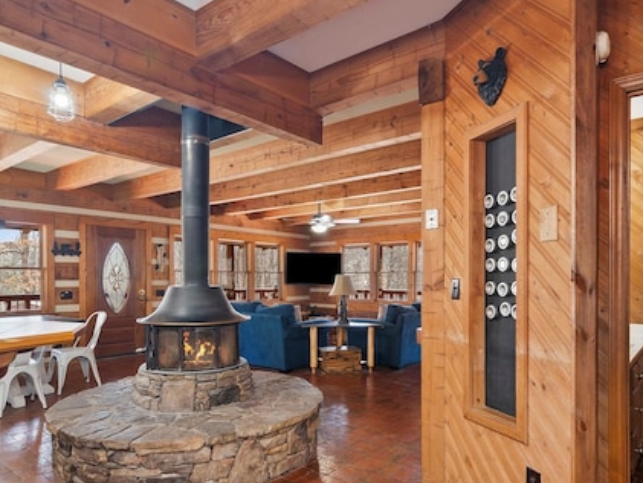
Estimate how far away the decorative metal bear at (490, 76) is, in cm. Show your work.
Edges: (501, 46), (484, 104)
Actual size ≈ 29.6 cm
Size in the image = √((501 - 484)² + (104 - 46)²) = 60 px
Focal length ≈ 440 px
Depth = focal length × actual size / size in the image = 440 × 29.6 / 60 = 217.1 cm
